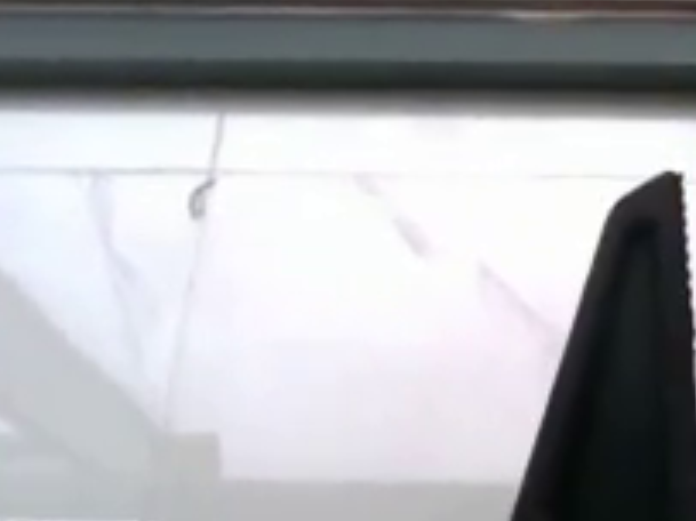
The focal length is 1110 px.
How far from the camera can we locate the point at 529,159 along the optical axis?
3.898 ft

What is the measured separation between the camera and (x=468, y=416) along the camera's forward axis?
1103 mm

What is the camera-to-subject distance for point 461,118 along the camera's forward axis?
1.22m

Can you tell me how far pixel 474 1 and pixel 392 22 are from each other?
8.9 cm

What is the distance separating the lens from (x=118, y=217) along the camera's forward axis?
123.9 centimetres

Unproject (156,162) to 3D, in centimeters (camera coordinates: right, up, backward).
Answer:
(-19.4, 10.4, -125.6)

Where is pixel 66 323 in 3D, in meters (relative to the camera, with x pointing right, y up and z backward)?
(-0.269, -0.062, -1.204)

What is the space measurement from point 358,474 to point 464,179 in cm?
32.5

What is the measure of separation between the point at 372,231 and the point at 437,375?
17.0 centimetres

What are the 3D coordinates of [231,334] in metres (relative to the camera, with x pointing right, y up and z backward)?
(-0.108, -0.073, -1.174)

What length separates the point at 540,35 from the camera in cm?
116.4

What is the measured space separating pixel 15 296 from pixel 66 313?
5.6cm

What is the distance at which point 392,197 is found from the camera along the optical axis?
1.20 metres

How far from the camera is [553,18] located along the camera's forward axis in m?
1.17

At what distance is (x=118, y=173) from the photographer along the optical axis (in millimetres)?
1257

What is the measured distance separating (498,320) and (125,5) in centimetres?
51.5

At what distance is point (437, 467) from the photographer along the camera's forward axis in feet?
3.58

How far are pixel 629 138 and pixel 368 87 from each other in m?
0.29
